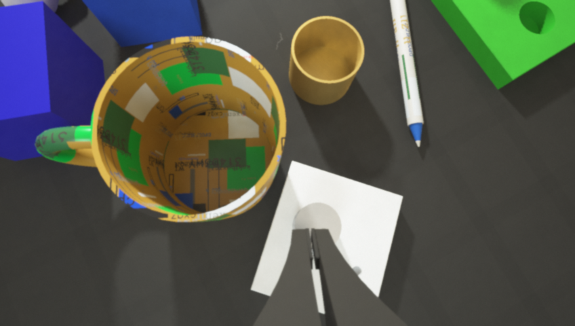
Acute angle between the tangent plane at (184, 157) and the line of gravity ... 90 degrees
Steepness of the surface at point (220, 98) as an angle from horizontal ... 86 degrees
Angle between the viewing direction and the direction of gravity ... 12 degrees
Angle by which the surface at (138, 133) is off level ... 87 degrees
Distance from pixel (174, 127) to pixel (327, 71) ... 10 centimetres
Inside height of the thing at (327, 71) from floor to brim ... 3 centimetres
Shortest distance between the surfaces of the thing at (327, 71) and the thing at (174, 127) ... 3 centimetres
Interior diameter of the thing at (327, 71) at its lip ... 4 centimetres
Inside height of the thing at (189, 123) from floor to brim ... 7 centimetres
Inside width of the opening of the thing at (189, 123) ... 7 centimetres
